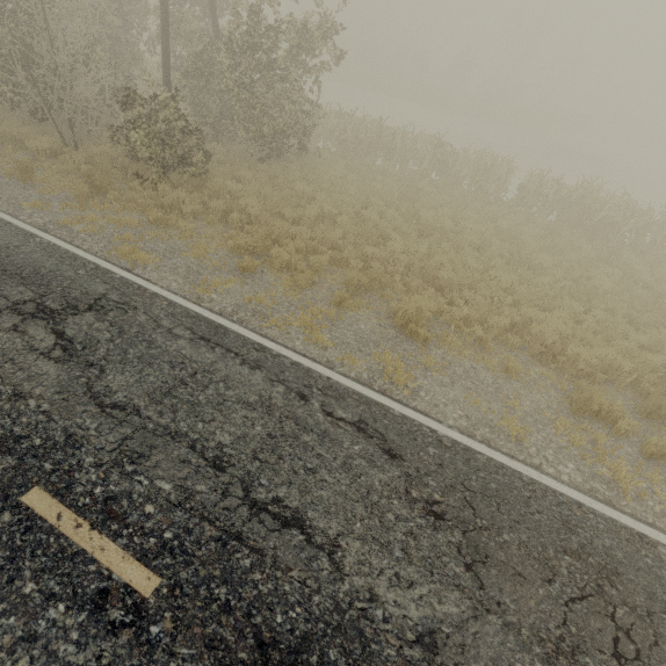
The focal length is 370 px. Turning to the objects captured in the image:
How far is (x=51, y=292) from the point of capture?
6370 millimetres

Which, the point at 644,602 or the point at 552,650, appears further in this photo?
the point at 644,602

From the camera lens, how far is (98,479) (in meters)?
4.10

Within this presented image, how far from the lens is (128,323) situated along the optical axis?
6158 millimetres

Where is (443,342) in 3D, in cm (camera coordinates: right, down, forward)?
(228, 20, 774)

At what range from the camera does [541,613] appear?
3965 millimetres

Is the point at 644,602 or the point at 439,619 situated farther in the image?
the point at 644,602

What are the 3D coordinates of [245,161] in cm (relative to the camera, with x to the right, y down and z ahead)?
(-324, -632, 1358)

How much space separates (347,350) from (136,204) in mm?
7366

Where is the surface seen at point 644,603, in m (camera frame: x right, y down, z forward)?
(3.49, 3.03, 4.27)

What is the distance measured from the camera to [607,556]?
15.2 feet

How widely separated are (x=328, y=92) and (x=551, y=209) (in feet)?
107

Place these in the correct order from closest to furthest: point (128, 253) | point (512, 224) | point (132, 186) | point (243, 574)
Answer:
point (243, 574) < point (128, 253) < point (132, 186) < point (512, 224)

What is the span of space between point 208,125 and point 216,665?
1658 centimetres

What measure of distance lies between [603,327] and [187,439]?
9.40 m

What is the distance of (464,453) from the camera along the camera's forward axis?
546 cm

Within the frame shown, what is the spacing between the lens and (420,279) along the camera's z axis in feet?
31.4

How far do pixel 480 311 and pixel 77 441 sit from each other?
7.72 meters

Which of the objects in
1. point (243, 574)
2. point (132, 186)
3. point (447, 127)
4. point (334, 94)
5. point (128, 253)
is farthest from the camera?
point (334, 94)

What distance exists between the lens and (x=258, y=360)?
6.10 m

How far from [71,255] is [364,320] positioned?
242 inches

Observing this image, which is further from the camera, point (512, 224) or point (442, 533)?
point (512, 224)
